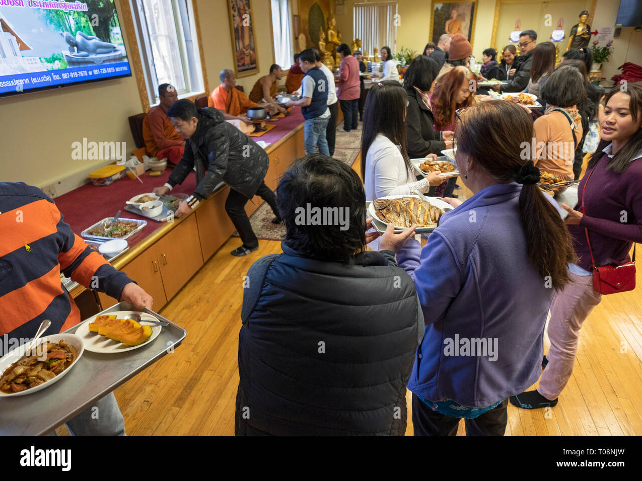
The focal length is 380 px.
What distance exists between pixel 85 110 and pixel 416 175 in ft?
9.13

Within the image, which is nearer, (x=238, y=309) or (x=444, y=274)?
(x=444, y=274)

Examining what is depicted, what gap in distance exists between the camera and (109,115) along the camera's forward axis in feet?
11.3

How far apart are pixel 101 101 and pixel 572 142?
11.8 feet

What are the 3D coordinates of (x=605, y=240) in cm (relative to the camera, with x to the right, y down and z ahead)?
(117, 0, 155)

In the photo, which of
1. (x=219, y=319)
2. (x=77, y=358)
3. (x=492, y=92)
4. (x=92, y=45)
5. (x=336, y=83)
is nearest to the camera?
(x=77, y=358)

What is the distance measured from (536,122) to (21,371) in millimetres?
2513

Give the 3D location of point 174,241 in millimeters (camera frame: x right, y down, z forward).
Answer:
(-1041, 9, 2713)

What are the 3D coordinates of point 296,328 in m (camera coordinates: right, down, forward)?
(-0.05, 0.19, 0.84)

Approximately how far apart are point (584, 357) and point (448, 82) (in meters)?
2.05

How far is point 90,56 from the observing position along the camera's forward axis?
3.14 meters

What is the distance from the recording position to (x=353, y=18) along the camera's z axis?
35.1ft

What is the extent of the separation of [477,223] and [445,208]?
0.82 meters

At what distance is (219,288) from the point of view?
297 cm

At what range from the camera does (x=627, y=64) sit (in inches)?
317

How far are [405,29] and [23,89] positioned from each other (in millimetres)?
10023

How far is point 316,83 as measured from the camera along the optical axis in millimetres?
4653

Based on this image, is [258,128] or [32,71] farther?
[258,128]

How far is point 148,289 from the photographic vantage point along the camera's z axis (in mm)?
2484

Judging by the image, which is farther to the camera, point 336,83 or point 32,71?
point 336,83

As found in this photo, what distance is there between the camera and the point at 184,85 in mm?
4713

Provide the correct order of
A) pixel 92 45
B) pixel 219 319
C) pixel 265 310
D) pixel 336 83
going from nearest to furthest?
1. pixel 265 310
2. pixel 219 319
3. pixel 92 45
4. pixel 336 83

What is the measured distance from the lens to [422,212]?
5.35 ft
